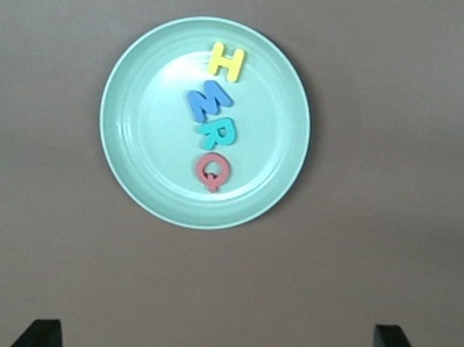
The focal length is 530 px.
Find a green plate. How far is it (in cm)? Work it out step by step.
Position in the image: (132, 139)
Opposite edges: (205, 18), (205, 229)
Span in the image = 229 − 18 = 211 px
Actual span ≈ 19.9 cm
Depth = focal length × actual span / span in the image = 530 × 19.9 / 211 = 50.0 cm
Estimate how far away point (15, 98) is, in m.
0.534
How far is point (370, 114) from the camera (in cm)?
50.2
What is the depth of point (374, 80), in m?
0.497
